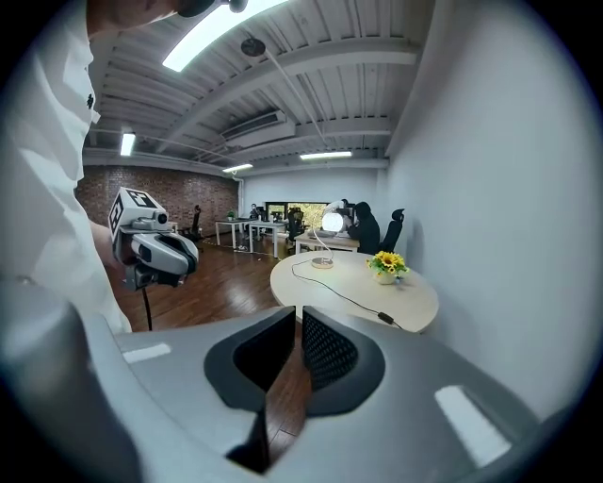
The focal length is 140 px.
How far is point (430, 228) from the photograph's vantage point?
44.91 inches

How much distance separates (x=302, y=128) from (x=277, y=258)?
275.1 centimetres

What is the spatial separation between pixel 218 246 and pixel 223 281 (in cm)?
199.3

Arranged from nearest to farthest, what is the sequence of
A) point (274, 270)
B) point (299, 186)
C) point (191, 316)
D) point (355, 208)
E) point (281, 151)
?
1. point (274, 270)
2. point (191, 316)
3. point (355, 208)
4. point (281, 151)
5. point (299, 186)

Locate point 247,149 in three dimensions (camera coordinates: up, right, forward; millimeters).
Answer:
(2078, -1273, 2930)

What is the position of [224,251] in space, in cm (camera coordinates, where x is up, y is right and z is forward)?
(-35.0, -189.0, 325.3)

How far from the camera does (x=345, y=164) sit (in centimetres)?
340.9

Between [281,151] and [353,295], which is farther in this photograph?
[281,151]

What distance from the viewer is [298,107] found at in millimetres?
1920

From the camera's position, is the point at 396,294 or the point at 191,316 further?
the point at 191,316

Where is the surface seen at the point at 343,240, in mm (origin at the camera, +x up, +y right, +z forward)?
(-35, 524, 1713)

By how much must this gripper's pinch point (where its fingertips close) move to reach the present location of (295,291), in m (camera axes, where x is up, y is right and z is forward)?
(-0.201, -0.020, 0.525)

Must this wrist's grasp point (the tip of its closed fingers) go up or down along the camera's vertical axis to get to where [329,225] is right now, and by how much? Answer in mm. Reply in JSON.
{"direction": "up", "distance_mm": 122}

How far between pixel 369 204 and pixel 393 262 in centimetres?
345.1

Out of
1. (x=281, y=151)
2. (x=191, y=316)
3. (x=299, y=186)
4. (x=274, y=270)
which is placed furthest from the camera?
(x=299, y=186)

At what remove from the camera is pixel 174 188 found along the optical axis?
309.0 cm

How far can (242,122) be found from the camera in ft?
7.192

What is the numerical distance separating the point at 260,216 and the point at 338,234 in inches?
79.37

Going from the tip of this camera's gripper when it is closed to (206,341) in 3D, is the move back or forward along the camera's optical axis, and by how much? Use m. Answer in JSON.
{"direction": "back", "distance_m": 0.061}

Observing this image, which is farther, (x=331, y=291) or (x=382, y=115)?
(x=382, y=115)

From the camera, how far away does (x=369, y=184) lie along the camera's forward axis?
3.526 metres

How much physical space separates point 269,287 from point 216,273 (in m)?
1.035

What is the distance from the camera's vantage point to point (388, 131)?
1.942 meters

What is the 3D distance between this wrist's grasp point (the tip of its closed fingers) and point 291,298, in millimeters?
521

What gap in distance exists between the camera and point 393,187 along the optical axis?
2.559m

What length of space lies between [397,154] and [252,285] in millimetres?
3452

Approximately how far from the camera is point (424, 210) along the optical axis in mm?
1276
